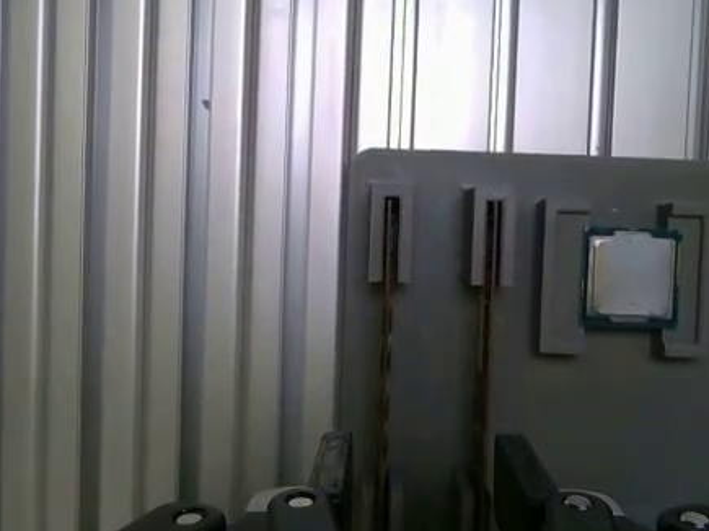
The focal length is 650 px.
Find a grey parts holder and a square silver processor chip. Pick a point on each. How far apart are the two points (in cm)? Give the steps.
Grey parts holder: pixel (641, 417), depth ≈ 25.0 cm
Square silver processor chip: pixel (629, 289), depth ≈ 23.6 cm
Difference in the image plane ≈ 5.2 cm
Depth difference = 25.0 − 23.6 = 1.4 cm
Straight-line distance = √(difference in the image plane² + depth difference²) = √(5.2² + 1.4²) = 5.4 cm
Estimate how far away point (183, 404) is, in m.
0.25
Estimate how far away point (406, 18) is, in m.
0.25
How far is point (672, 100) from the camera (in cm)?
25.1
